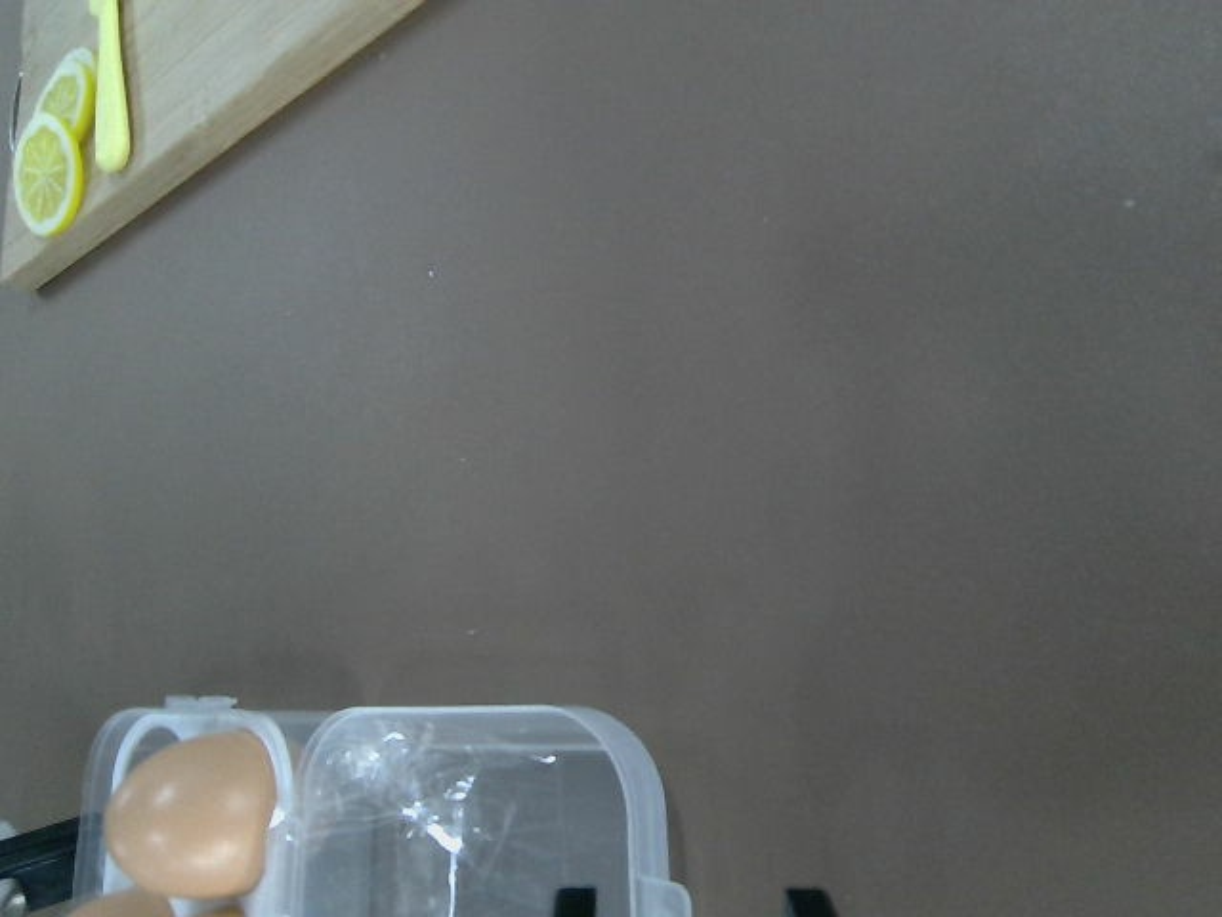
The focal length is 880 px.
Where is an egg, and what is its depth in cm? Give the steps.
Pixel: (188, 816)
Endpoints: (105, 814), (270, 814)
Span in pixels = 270 - 105 = 165 px
Actual span ≈ 4.3 cm
Depth = focal length · actual span / span in pixels = 880 · 4.3 / 165 = 22.9 cm
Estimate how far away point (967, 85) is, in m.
0.196
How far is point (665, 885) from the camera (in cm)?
19.7
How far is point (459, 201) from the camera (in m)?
0.287
